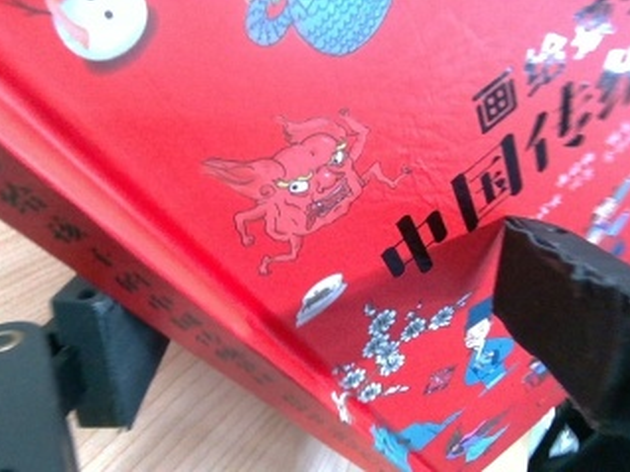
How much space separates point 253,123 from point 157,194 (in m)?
0.02

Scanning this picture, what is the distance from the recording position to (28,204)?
0.06 metres

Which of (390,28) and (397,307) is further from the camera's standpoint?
(397,307)

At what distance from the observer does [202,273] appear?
0.243ft

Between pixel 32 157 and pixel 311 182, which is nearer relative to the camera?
pixel 32 157

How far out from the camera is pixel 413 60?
76 mm

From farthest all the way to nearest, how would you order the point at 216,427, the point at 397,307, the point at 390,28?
the point at 216,427
the point at 397,307
the point at 390,28

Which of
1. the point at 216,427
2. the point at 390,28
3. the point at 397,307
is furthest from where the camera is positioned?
the point at 216,427

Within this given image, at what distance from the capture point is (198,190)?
0.07 m

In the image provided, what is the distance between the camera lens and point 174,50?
0.06 m

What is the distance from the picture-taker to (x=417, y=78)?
0.08 metres

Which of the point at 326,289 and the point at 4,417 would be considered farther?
the point at 326,289

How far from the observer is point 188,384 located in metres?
0.20

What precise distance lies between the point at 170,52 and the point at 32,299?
0.542 feet

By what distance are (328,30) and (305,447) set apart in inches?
8.51

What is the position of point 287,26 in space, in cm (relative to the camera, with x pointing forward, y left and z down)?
(6.5, 0.4, -3.2)

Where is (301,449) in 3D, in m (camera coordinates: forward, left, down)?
(0.226, 0.008, 0.113)

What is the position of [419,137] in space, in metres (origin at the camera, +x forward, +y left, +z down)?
(0.082, -0.020, -0.019)

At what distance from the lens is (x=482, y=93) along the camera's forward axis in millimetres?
83

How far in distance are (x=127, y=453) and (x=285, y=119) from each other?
0.544ft

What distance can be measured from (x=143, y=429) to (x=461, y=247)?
0.16 meters

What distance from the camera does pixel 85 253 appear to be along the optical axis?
0.06m
